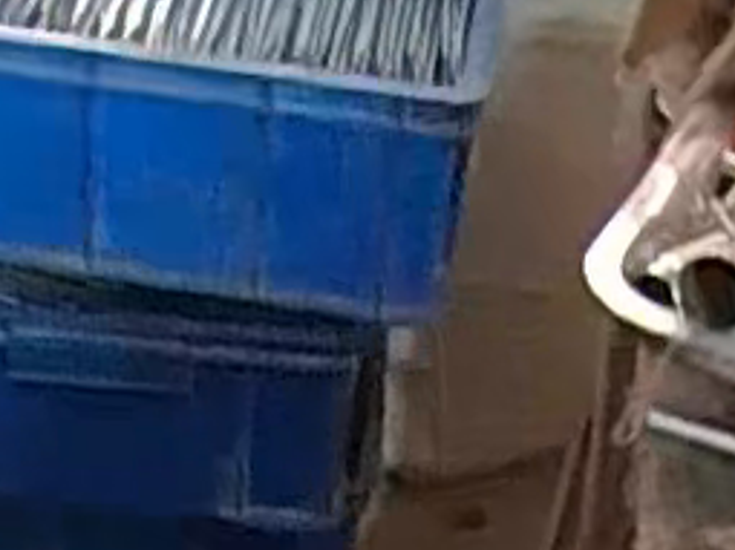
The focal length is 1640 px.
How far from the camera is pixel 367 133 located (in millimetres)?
841

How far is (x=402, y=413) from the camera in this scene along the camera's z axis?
4.754 feet

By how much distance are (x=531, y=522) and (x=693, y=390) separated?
3.013 feet

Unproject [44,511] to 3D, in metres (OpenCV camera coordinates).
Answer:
(-0.196, 0.144, 0.981)

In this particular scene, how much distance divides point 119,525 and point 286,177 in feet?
0.860

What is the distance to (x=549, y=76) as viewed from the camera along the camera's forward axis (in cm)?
122.9

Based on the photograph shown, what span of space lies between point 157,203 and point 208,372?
104 mm

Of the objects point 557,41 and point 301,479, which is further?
point 557,41

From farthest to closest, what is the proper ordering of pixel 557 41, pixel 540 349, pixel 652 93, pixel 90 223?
pixel 540 349, pixel 557 41, pixel 90 223, pixel 652 93

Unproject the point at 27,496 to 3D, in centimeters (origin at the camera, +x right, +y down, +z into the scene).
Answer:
(-20.4, 13.3, 96.8)

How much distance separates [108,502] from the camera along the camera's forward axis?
96.4cm

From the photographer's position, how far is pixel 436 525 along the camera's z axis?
1512 mm

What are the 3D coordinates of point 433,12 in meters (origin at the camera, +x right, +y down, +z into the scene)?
(0.041, -0.167, 1.061)

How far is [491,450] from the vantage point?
1466 millimetres

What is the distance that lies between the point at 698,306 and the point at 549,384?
838mm

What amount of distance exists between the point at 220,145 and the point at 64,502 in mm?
258

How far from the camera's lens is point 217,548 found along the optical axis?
1012 mm

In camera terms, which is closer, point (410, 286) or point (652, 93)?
point (652, 93)

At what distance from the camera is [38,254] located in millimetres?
902

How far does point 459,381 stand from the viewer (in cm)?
141.7

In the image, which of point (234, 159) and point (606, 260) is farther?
point (234, 159)

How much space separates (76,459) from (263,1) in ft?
1.099

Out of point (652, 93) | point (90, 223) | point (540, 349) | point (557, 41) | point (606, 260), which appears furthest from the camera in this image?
point (540, 349)
